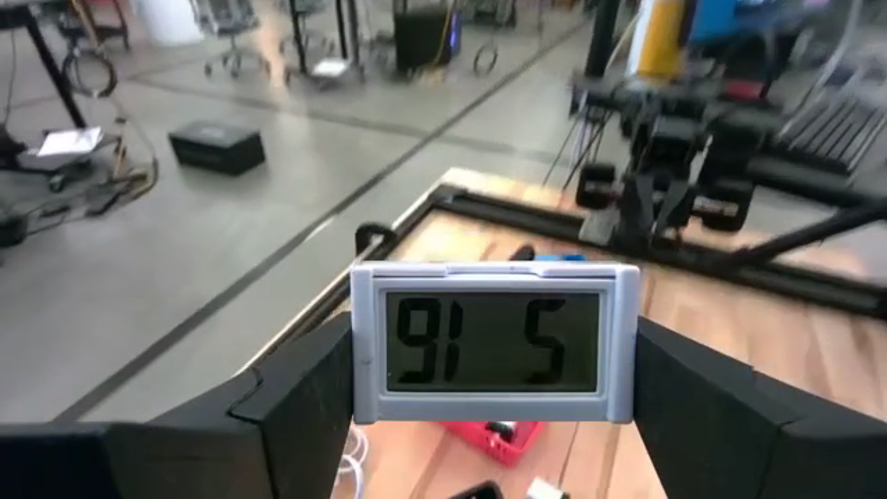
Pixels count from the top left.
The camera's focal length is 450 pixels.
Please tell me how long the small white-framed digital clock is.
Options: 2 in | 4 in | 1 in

2 in

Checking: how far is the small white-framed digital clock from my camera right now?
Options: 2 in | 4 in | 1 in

4 in

